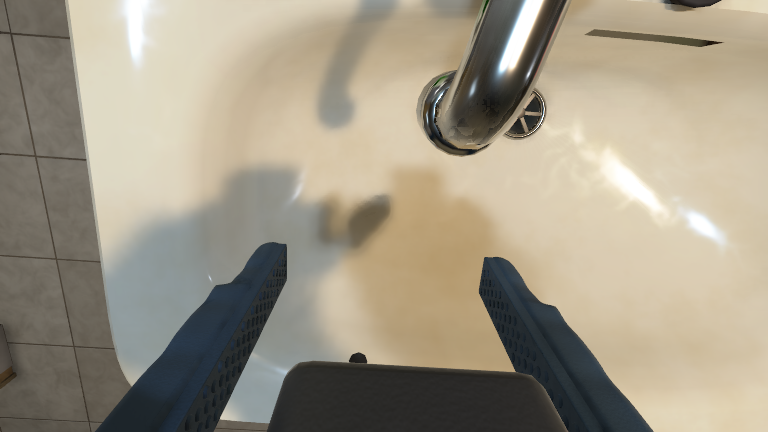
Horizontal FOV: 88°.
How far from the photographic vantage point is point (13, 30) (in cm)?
97.6

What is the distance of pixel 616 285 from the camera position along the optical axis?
0.35 metres

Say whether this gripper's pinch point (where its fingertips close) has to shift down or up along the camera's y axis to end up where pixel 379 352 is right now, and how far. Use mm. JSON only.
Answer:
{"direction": "down", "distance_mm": 81}

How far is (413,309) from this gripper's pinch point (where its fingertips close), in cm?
17.4

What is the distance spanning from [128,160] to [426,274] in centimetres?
23.2

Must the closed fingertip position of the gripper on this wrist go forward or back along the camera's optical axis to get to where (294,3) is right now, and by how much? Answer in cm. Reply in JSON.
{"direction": "forward", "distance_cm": 3.8}

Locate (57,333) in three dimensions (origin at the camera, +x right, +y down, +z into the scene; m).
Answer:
(-1.021, 0.367, 1.248)

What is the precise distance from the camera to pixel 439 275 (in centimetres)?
34.7

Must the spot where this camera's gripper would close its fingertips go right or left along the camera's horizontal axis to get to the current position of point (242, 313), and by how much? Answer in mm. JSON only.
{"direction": "left", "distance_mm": 40}

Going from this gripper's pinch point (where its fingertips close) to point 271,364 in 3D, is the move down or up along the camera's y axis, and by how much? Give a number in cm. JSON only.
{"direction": "down", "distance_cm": 8.1}

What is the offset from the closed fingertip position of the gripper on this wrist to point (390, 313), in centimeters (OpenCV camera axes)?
(0.5, 5.8, 15.8)

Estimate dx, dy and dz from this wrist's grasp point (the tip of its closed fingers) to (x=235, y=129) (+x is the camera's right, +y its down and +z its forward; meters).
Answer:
(-0.095, -0.077, 0.088)

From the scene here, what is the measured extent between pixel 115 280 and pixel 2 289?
54.15 inches

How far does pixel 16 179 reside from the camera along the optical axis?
109.4cm

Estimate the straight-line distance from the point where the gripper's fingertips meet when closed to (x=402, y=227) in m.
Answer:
0.19

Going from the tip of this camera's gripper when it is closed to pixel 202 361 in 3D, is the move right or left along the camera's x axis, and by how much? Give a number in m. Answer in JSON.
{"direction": "left", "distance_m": 0.043}

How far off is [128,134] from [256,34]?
0.09 metres

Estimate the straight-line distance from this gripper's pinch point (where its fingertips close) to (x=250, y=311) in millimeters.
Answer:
64

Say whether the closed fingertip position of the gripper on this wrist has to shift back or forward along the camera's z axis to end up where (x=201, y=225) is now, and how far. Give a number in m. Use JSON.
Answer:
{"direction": "forward", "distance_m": 0.085}

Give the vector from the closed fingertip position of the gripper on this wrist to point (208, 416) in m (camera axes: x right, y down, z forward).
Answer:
(-0.040, 0.023, -0.077)
